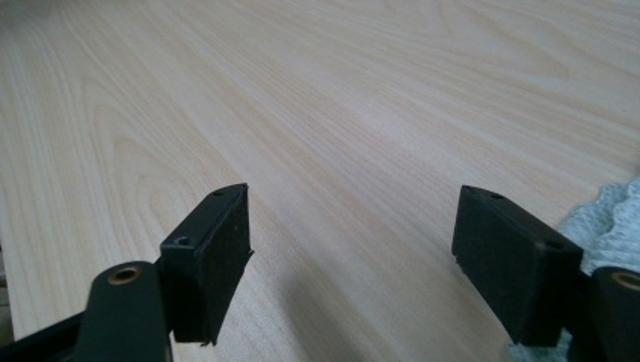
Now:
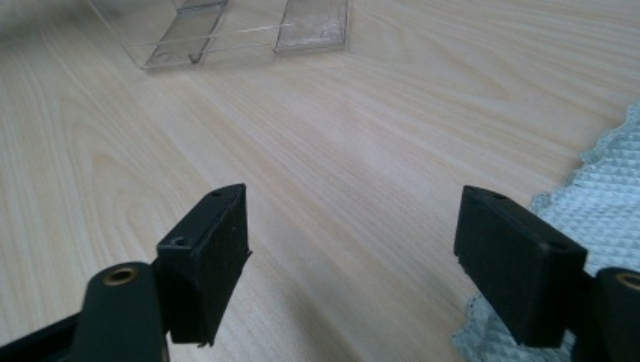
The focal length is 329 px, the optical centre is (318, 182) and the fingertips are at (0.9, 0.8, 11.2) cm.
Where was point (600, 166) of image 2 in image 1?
out of view
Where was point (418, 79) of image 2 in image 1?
[461, 55]
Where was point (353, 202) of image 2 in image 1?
[391, 191]
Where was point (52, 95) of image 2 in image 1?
[73, 76]
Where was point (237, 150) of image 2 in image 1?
[263, 132]
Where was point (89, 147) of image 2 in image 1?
[111, 129]
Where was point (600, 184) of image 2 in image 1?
out of view
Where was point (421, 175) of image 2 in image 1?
[467, 162]
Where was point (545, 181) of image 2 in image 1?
[615, 171]
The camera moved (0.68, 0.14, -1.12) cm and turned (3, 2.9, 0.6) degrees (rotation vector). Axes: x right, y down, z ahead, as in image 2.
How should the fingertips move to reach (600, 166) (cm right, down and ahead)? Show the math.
Same point in image 1: out of view, so can't triangulate
Depth by eye ≈ 12.4 cm
Right of the camera = (x − centre x) × depth ÷ focal length = (600 − 318) × 12.4 ÷ 329 = 10.6 cm
Down from the camera = (y − centre y) × depth ÷ focal length = (166 − 182) × 12.4 ÷ 329 = -0.6 cm
From the fingertips = (right, down, depth) − fingertips = (10.6, -0.6, 12.4) − (0.9, 0.8, 11.2) = (9.7, -1.4, 1.2) cm
Would the fingertips close on that exact spot? no
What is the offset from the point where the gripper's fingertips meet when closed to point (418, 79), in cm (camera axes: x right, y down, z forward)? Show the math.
Same point in image 1: (461, 55)
Lens distortion: small
With the camera's turn undone = (461, 55) rotated by (-3, -2.9, -0.6) degrees = (438, 75)
Shift in x = 438 − 418 = 20 px
Pixels from centre = 438 − 318 = 120 px
Depth = (focal length × move right − pixels from centre × move ahead) ÷ shift = (329 × 0.68 − 120 × (-1.12)) ÷ 20 = (223.72 − (-134.4)) ÷ 20 = 358.12 ÷ 20 = 17.9 cm
Right of the camera = (x − centre x) × depth ÷ focal length = (418 − 318) × 17.9 ÷ 329 = 5.4 cm
Down from the camera = (y − centre y) × depth ÷ focal length = (79 − 182) × 17.9 ÷ 329 = -5.6 cm
From the fingertips = (right, down, depth) − fingertips = (5.4, -5.6, 17.9) − (0.9, 0.8, 11.2) = (4.5, -6.4, 6.7) cm
Would the fingertips close on that exact spot? no
